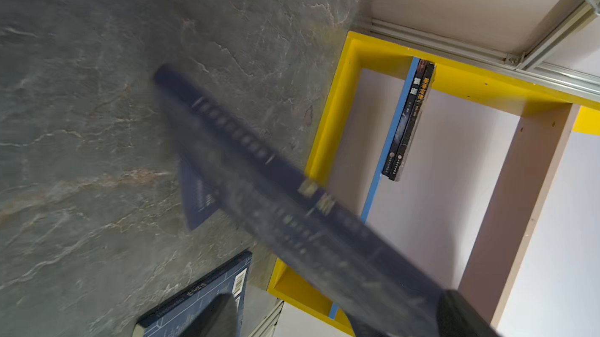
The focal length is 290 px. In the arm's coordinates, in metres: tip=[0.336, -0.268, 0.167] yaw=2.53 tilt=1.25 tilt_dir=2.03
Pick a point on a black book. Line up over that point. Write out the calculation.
Black book: pixel (401, 156)
Spot straight below the gripper: (8, 166)
Gap right in the picture ~ 0.304 m
Gap up in the picture ~ -0.313 m (as if seen from straight overhead; perspective puts the point's pixel above the landing spot)
Picture right, in the arm's axes = (cos(yaw), sin(yaw)) = (cos(2.53), sin(2.53)) = (-0.819, 0.574)
Picture up, in the arm's axes = (-sin(yaw), cos(yaw)) = (-0.574, -0.819)
Move = gap right * picture right + gap up * picture up = 0.304 * (-0.819, 0.574) + (-0.313) * (-0.574, -0.819) = (-0.069, 0.431) m
New position = tip + move = (0.336, -0.268) + (-0.069, 0.431) = (0.267, 0.163) m
Length of the move = sqrt((-0.069)**2 + 0.431**2) = 0.436 m
Lined up before moving (within 0.02 m)? 0.436 >= 0.02, so no
